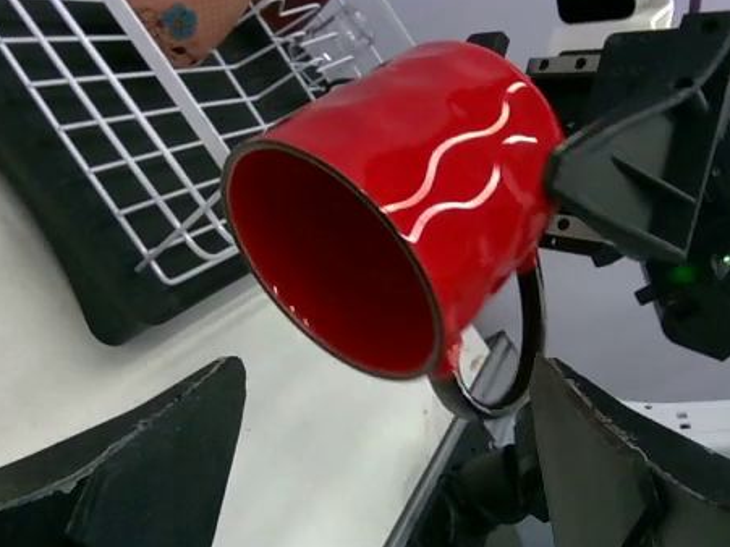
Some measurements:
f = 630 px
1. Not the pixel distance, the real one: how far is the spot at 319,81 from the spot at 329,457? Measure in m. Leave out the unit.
0.382
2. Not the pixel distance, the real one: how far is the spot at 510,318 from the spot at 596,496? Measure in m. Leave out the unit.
0.752
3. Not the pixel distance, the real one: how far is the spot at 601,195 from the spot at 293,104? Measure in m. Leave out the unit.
0.448
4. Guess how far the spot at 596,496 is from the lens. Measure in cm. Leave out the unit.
9.5
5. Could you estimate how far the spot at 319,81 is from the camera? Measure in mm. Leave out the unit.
663
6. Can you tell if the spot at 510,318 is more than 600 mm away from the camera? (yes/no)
Yes.
